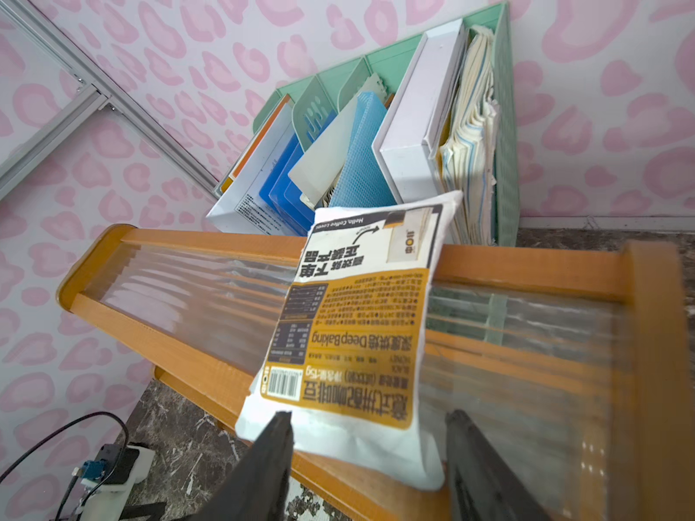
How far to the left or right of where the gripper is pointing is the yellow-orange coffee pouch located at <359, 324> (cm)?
0.4cm left
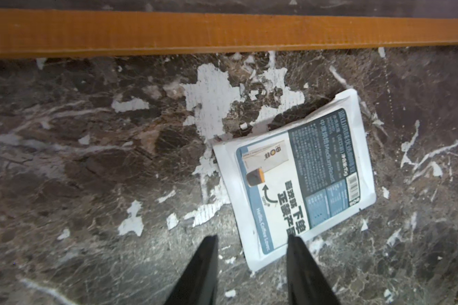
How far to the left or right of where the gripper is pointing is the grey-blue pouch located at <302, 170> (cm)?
3.8cm right
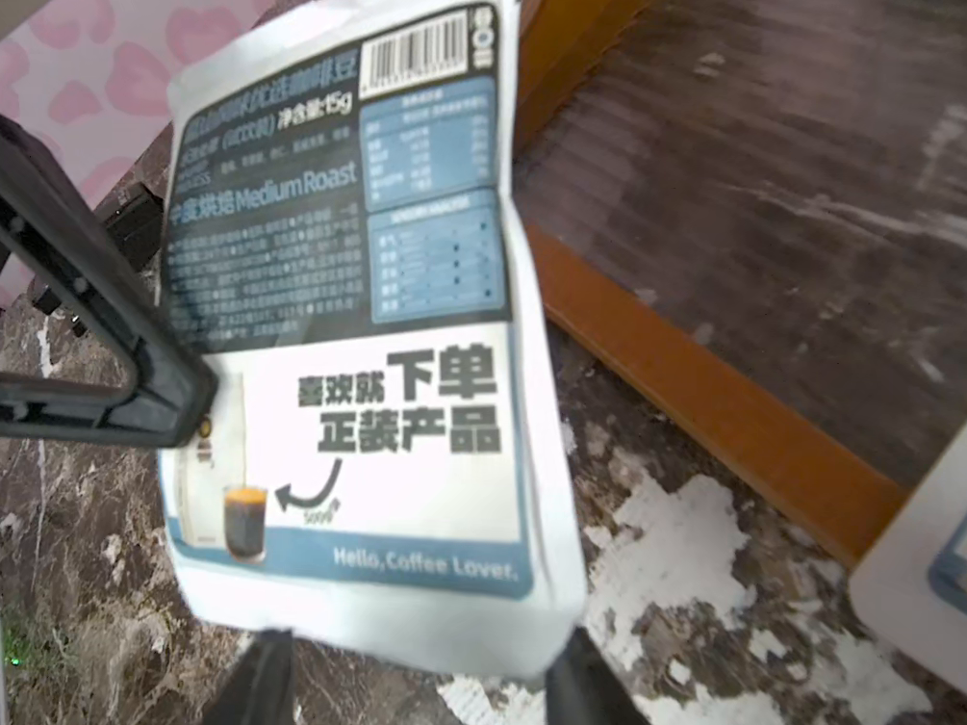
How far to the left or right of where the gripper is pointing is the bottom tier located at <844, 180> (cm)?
13.7cm right
